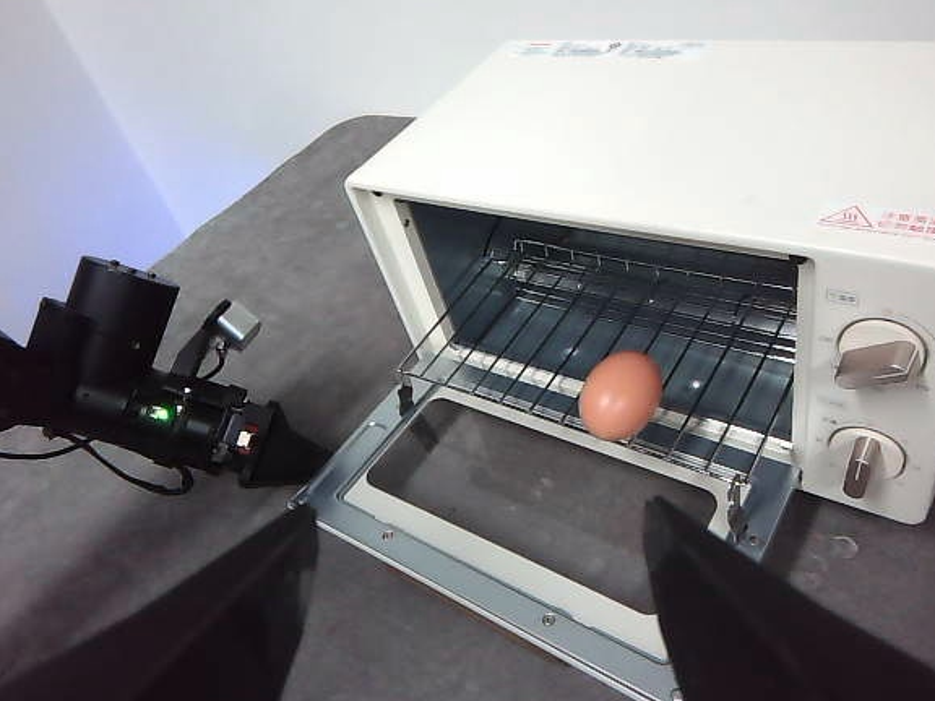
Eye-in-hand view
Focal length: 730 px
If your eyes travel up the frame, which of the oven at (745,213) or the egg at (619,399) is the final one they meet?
the oven
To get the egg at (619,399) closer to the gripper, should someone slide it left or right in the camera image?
left
